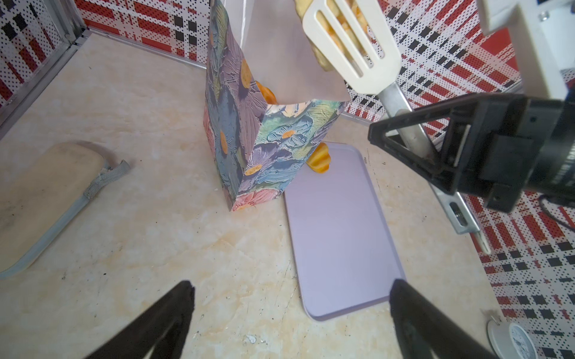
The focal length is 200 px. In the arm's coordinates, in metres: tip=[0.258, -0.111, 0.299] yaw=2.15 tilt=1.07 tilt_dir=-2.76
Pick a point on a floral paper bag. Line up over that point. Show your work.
Floral paper bag: pixel (264, 138)
Spot straight below the gripper: (226, 310)
Error right in the picture ≈ -0.005 m, ignoring height (the point only appears right of the landing spot because of the viewpoint)
Error up in the picture ≈ 0.150 m
Picture right, in the arm's axes = (cos(yaw), sin(yaw)) = (cos(2.15), sin(2.15)) = (-0.547, 0.837)
Picture up, in the arm's axes = (-sin(yaw), cos(yaw)) = (-0.837, -0.547)
Move = error right · picture right + error up · picture up = -0.005 · (-0.547, 0.837) + 0.150 · (-0.837, -0.547) = (-0.123, -0.086) m
New position = tip + move = (0.258, -0.111) + (-0.123, -0.086) = (0.135, -0.197) m
Length of the move = √((-0.123)² + (-0.086)²) = 0.150 m
Lined up before moving (within 0.02 m)? 0.150 ≥ 0.02, so no
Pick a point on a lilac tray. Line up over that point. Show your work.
Lilac tray: pixel (348, 264)
Spot straight below the gripper: (226, 310)
Error right in the picture ≈ 0.241 m
Error up in the picture ≈ 0.079 m
Picture right, in the arm's axes = (cos(yaw), sin(yaw)) = (cos(2.15), sin(2.15)) = (-0.547, 0.837)
Picture up, in the arm's axes = (-sin(yaw), cos(yaw)) = (-0.837, -0.547)
Move = error right · picture right + error up · picture up = 0.241 · (-0.547, 0.837) + 0.079 · (-0.837, -0.547) = (-0.198, 0.159) m
New position = tip + move = (0.258, -0.111) + (-0.198, 0.159) = (0.060, 0.048) m
Length of the move = √((-0.198)² + 0.159²) = 0.254 m
Lined up before moving (within 0.02 m)? 0.254 ≥ 0.02, so no
